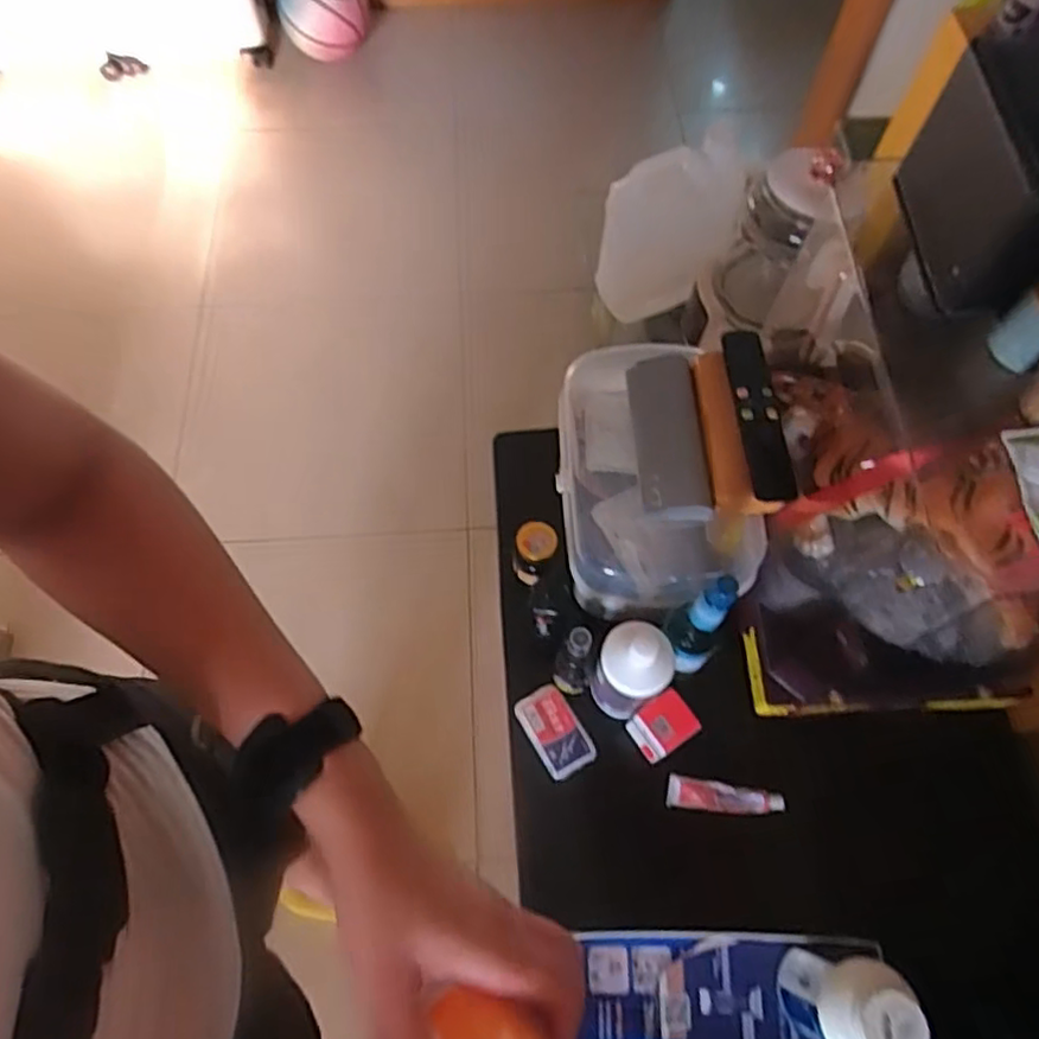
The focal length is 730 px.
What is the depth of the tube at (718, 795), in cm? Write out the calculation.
Opposite edges: (666, 790), (785, 807)
Physical span: about 11.4 cm
Apparent span = sqrt((785 - 666)^2 + (807 - 790)^2) = 120 px
Distance from the camera = focal length * physical span / apparent span = 730 * 11.4 / 120 = 69.3 cm
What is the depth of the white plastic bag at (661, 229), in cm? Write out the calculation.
Opposite edges: (724, 137), (616, 320)
Physical span: about 25.4 cm
Apparent span = sqrt((724 - 616)^2 + (320 - 137)^2) = 212 px
Distance from the camera = focal length * physical span / apparent span = 730 * 25.4 / 212 = 87.5 cm
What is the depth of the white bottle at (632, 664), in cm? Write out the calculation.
Opposite edges: (628, 620), (627, 720)
Physical span: about 9.0 cm
Apparent span = sqrt((628 - 627)^2 + (720 - 620)^2) = 100 px
Distance from the camera = focal length * physical span / apparent span = 730 * 9.0 / 100 = 65.7 cm
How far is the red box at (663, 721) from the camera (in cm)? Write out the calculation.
Opposite edges: (635, 745), (688, 706)
Physical span: about 6.2 cm
Apparent span = sqrt((688 - 635)^2 + (745 - 706)^2) = 66 px
Distance from the camera = focal length * physical span / apparent span = 730 * 6.2 / 66 = 68.6 cm
